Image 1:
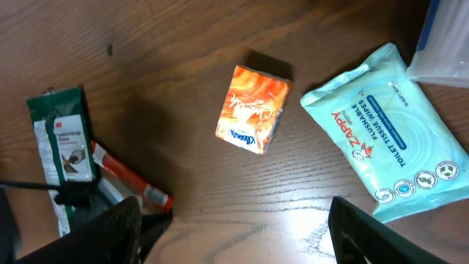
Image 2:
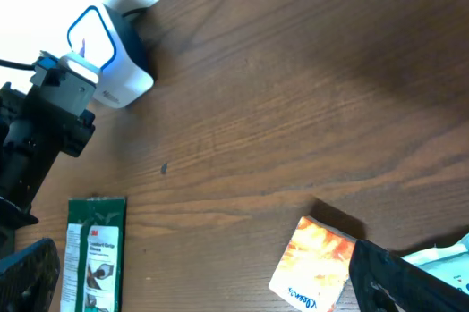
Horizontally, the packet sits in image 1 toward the right.
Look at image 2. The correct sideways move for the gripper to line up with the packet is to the left.
